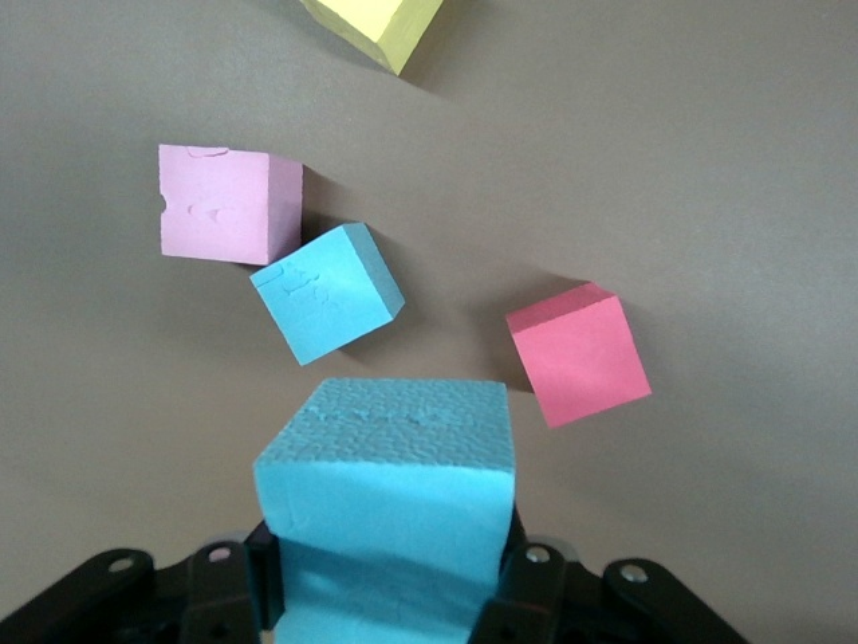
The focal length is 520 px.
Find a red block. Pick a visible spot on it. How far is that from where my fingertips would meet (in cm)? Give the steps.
Where the fingertips would meet: pixel (400, 524), depth ≈ 16.4 cm
Red block: pixel (578, 353), depth ≈ 28.1 cm
Forward = object depth - fingertip depth = 28.1 - 16.4 = 11.7 cm
Right of the fingertips ≈ 8.9 cm
Down from the fingertips ≈ -4.8 cm
Distance = √(forward² + right² + down²) = √(11.7² + 8.9² + (-4.8)²) = 15.5 cm
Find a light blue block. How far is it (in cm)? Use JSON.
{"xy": [388, 498], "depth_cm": 11.4}
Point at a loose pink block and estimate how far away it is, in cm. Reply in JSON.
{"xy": [221, 203], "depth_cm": 28.1}
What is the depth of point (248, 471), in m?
0.382
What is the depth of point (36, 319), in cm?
37.1
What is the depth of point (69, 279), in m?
0.362
